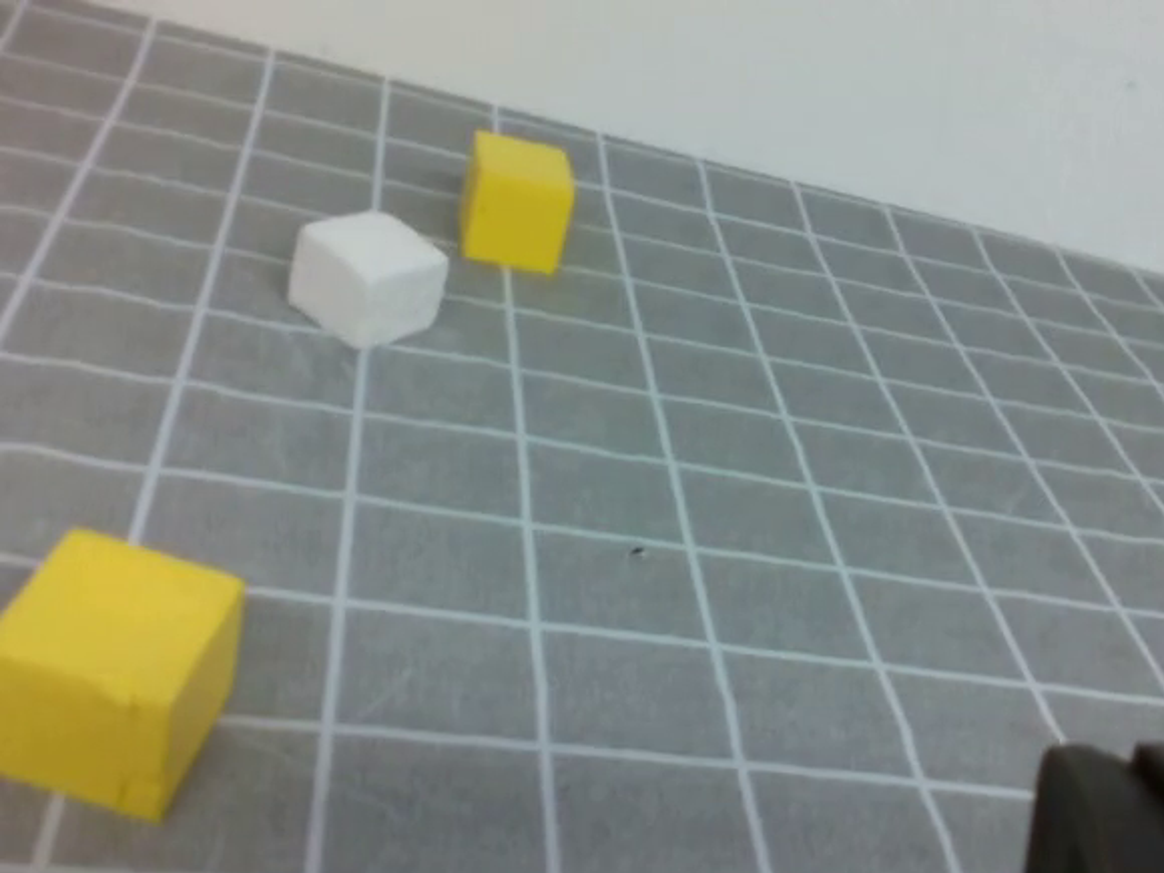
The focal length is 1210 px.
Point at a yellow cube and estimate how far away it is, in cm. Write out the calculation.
Pixel: (123, 633)
Endpoints: (70, 793), (148, 551)
Apparent span = sqrt((148 - 70)^2 + (793 - 551)^2) = 254 px
Physical span ≈ 4.7 cm
Depth = focal length * physical span / apparent span = 1210 * 4.7 / 254 = 22.4 cm
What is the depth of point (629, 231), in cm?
49.4
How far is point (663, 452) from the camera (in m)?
0.378
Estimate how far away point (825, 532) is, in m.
0.370
